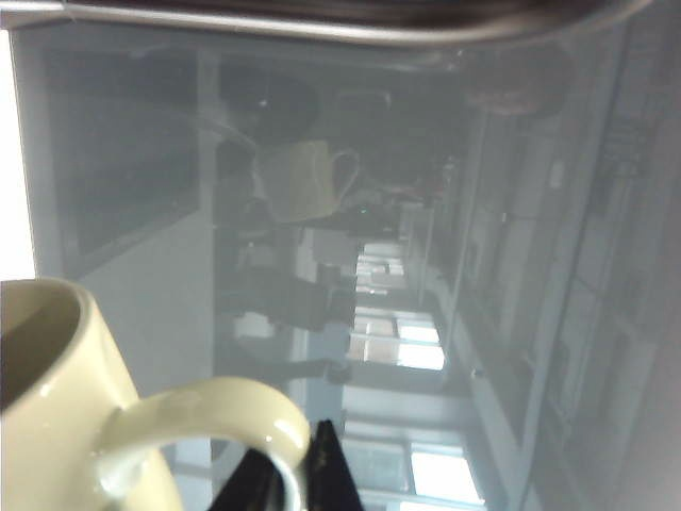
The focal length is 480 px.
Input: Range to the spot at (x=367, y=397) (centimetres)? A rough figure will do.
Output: Roughly 42 centimetres from the viewpoint.
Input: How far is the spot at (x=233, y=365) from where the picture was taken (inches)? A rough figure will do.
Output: Approximately 16 inches.
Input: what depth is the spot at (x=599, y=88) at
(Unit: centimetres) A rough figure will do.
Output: Somewhere near 31 centimetres.
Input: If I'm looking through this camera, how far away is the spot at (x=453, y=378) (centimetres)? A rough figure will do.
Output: Approximately 41 centimetres.
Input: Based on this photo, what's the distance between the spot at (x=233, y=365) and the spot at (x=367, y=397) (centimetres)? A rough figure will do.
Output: Estimated: 12 centimetres.
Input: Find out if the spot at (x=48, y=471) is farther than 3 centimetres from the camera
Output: yes
